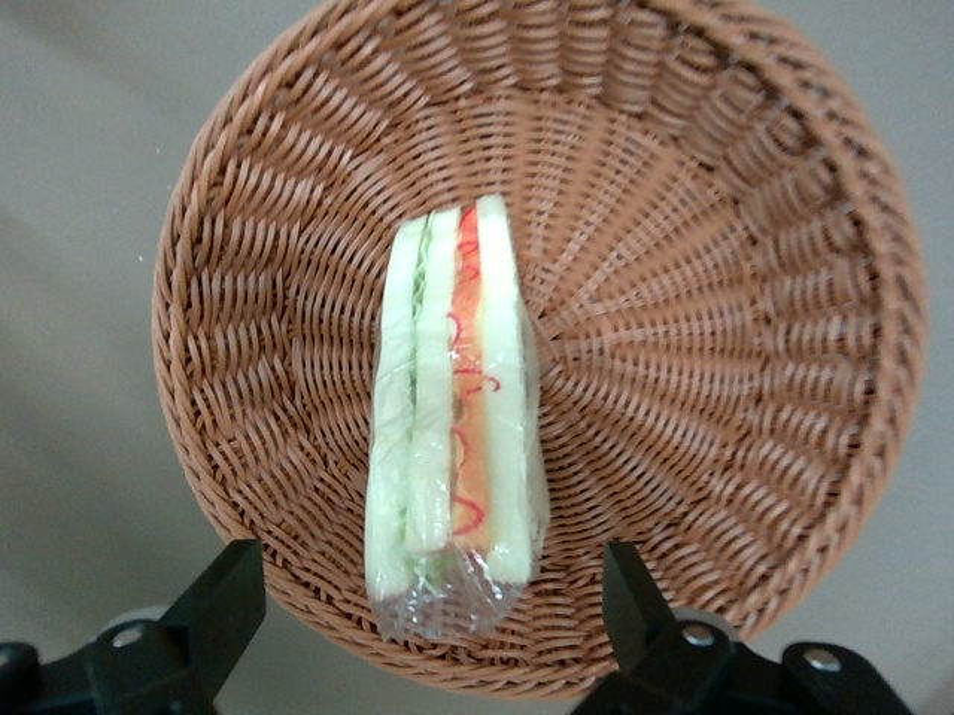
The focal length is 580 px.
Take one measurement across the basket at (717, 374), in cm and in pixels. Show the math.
Actual size ≈ 29.4 cm
Opposite edges: (154, 349), (923, 349)
Apparent size = 923 − 154 = 769 px
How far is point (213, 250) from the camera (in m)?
0.24
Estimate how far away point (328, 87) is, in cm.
22.3
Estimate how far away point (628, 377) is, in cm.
25.9
